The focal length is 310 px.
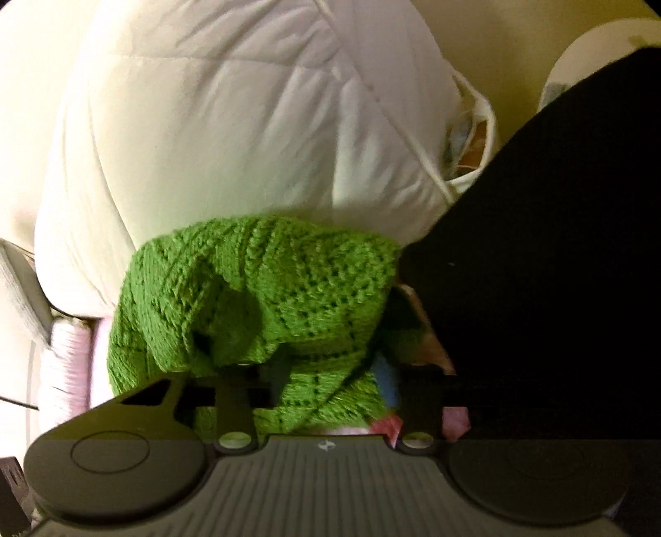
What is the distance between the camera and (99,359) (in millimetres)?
618

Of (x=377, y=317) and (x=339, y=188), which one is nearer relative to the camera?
(x=377, y=317)

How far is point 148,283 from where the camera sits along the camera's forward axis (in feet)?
0.49

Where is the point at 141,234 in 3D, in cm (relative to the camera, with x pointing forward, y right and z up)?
(21.0, -14.7, 3.6)

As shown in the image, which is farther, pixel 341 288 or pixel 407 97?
pixel 407 97

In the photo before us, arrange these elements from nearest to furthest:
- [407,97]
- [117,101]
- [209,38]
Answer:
[209,38], [117,101], [407,97]

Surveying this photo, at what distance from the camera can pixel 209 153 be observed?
152 mm

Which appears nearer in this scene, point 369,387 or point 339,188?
point 369,387

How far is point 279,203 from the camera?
0.18 meters

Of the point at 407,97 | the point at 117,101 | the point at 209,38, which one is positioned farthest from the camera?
the point at 407,97

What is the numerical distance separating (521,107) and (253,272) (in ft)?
0.99

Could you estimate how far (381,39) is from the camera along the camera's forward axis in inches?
5.93

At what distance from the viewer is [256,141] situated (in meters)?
0.15

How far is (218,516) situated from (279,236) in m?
0.12

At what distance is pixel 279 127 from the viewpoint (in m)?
0.15

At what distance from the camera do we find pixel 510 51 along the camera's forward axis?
0.676 feet

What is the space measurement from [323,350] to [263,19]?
0.17 m

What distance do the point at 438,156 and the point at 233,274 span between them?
0.18 metres

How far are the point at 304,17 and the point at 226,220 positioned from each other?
116mm

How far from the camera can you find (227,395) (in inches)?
3.00

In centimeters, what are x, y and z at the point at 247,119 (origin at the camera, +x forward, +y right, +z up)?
(14.2, -4.3, 8.4)

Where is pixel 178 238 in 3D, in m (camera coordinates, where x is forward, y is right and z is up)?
(0.148, -0.079, 0.022)

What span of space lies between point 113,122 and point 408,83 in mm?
199
